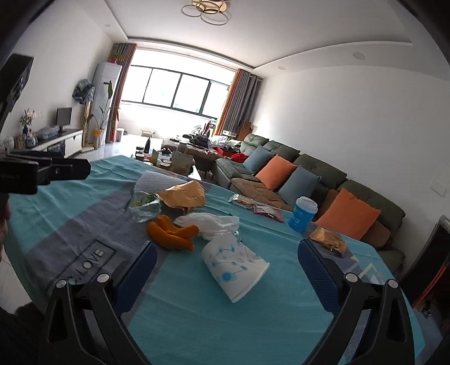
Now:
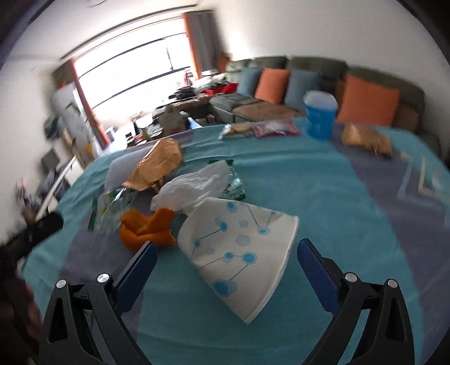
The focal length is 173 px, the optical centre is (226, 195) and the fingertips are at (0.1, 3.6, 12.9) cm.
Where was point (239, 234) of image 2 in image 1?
[238, 257]
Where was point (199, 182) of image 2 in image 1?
[220, 223]
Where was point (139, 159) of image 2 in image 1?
[171, 183]
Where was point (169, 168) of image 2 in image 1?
[196, 204]
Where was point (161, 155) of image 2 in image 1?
[193, 192]
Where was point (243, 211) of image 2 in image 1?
[242, 247]
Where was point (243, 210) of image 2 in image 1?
[242, 247]
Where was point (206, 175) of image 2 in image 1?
[225, 221]
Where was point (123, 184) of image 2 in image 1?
[156, 194]
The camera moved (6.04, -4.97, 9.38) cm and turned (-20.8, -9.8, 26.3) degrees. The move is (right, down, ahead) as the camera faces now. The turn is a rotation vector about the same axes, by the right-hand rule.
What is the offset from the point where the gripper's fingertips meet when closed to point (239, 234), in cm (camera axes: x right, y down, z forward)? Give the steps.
Match in image 1: (238, 257)
Lens distortion: small
With the camera's turn undone = (238, 257) rotated by (20.8, 9.8, -26.3) degrees = (278, 177)
Shift in y = 177 - 234 = -57 px
Pixels from centre = 177 - 195 = -18 px
Depth = (focal length * move down - pixels from centre * move ahead) / shift = (173 * (-4.97) - (-18) * 9.38) / (-57) = (-859.81 - (-168.84)) / (-57) = -690.97 / (-57) = 12.1 cm
Right of the camera = (x - centre x) * depth / focal length = (239 - 226) * 12.1 / 173 = 0.9 cm
Down from the camera = (y - centre y) * depth / focal length = (234 - 195) * 12.1 / 173 = 2.7 cm
Offset = (right, down, depth) - fingertips = (0.9, 2.7, 12.1) - (0.1, 3.6, 12.9) = (0.8, -0.9, -0.8) cm
Between the fingers? maybe
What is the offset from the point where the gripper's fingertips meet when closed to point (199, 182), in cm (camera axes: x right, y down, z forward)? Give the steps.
Match in image 1: (220, 223)
Lens distortion: small
With the camera's turn undone = (220, 223) rotated by (20.8, 9.8, -26.3) degrees = (248, 154)
Shift in x = 248 - 199 = 49 px
Pixels from centre = 248 - 226 = 22 px
Depth = (focal length * move right - pixels from centre * move ahead) / shift = (173 * 6.04 - 22 * 9.38) / 49 = (1044.92 - 206.36) / 49 = 838.56 / 49 = 17.1 cm
Right of the camera = (x - centre x) * depth / focal length = (199 - 226) * 17.1 / 173 = -2.7 cm
Down from the camera = (y - centre y) * depth / focal length = (182 - 195) * 17.1 / 173 = -1.3 cm
Offset = (right, down, depth) - fingertips = (-2.7, -1.3, 17.1) - (0.1, 3.6, 12.9) = (-2.8, -4.9, 4.2) cm
Between the fingers? no
